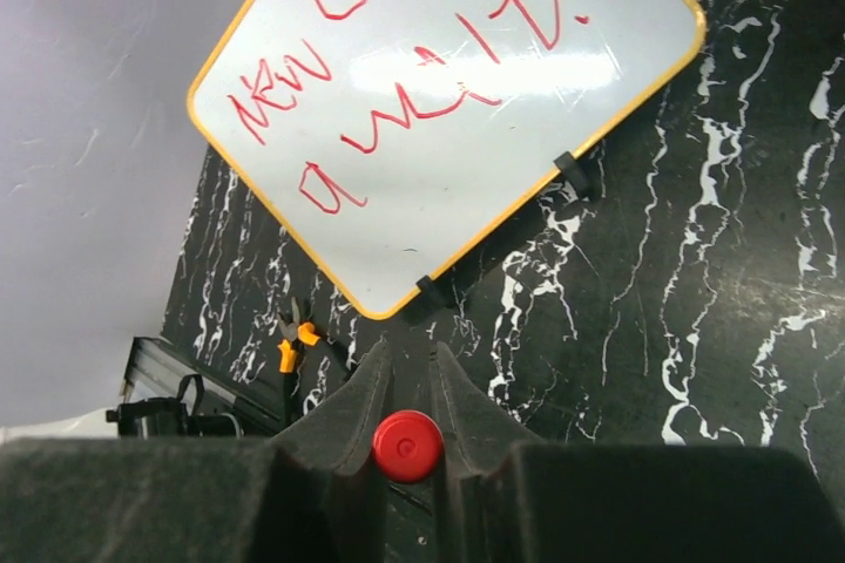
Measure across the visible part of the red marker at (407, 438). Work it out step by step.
True size ≈ 1.3 cm
Endpoints: (407, 409), (407, 483)
Size in pixels = 483 − 409 = 74 px
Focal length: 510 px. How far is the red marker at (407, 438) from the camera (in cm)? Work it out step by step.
Distance from the camera = focal length × true size / size in pixels = 510 × 1.3 / 74 = 9.0 cm
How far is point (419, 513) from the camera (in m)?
0.442
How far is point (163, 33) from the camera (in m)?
0.751
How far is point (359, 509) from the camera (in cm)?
6.4
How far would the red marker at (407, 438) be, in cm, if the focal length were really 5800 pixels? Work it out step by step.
Distance from the camera = focal length × true size / size in pixels = 5800 × 1.3 / 74 = 101.9 cm
